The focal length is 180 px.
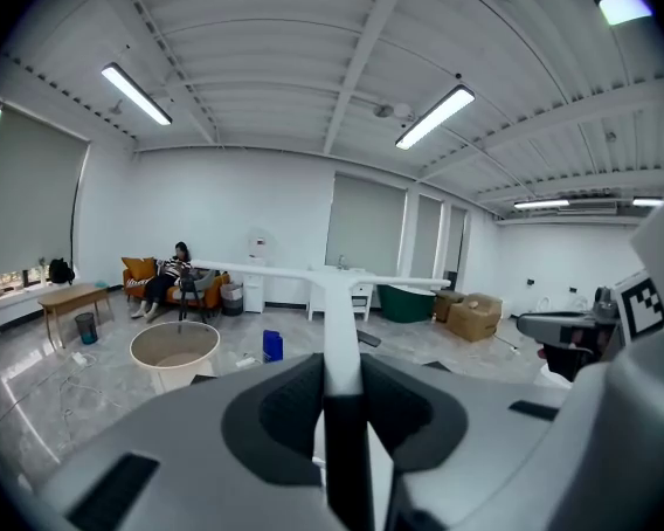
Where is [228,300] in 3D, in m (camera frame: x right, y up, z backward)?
(-1.435, -0.470, -2.233)

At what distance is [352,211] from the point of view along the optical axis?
3.090 metres

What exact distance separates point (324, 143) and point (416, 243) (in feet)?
8.407

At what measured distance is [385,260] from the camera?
333.2 cm

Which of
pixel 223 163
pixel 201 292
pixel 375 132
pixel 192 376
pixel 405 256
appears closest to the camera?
pixel 192 376

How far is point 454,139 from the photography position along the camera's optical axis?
72.14 inches

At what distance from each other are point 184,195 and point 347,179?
285.4 centimetres

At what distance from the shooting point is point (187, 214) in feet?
7.993

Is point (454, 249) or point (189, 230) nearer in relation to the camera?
point (189, 230)

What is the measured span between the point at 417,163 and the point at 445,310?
269.3 cm

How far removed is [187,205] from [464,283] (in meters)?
5.993

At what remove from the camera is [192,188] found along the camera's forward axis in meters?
2.403

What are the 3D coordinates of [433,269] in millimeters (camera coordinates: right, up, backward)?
(2236, -81, -3570)

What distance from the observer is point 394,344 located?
6.708 ft

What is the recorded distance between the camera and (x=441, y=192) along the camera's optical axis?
334.5cm

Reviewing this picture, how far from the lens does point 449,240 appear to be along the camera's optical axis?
3.577m

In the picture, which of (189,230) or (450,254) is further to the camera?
(450,254)
